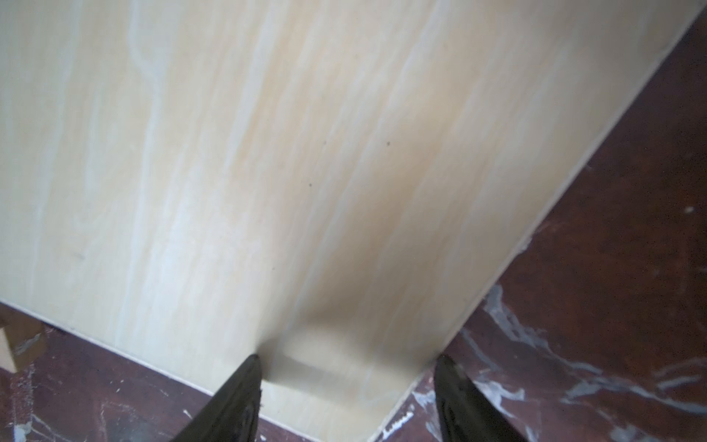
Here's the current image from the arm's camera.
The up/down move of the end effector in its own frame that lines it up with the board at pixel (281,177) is 6.4 centimeters up.
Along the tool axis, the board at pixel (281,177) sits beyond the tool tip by 1.7 centimeters.
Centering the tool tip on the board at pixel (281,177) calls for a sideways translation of 2.2 centimeters to the left.
